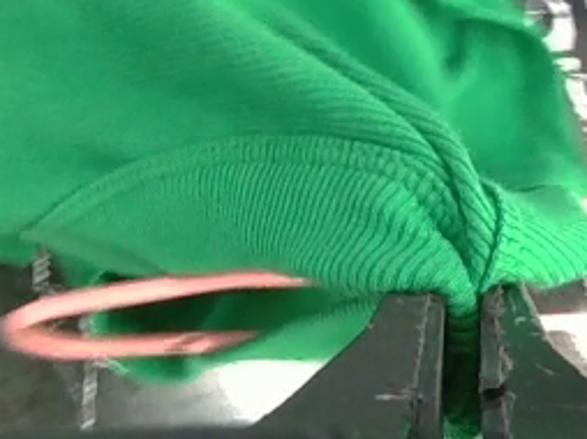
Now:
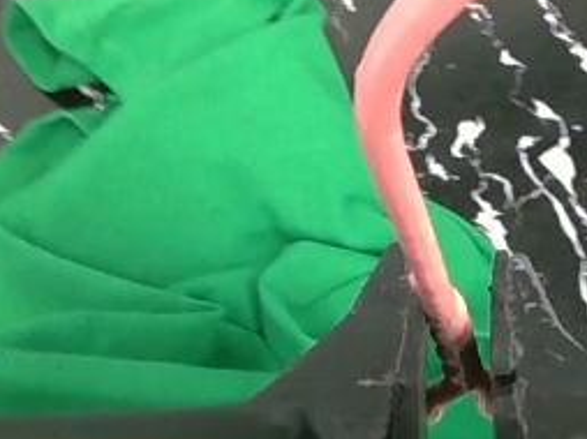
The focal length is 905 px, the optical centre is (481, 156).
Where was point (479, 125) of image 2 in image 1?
out of view
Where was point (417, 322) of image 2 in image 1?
on the gripper
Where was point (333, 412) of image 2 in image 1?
on the gripper
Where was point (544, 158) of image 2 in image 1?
out of view
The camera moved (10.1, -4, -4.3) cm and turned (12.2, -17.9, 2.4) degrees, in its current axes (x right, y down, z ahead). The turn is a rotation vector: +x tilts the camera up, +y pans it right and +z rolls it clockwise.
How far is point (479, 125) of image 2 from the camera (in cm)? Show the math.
Same point in image 1: out of view, so can't triangulate
Depth by eye: about 46.0 cm
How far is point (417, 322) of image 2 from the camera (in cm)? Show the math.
Same point in image 1: it moves with the camera, so can't triangulate
Depth by eye: about 11.7 cm
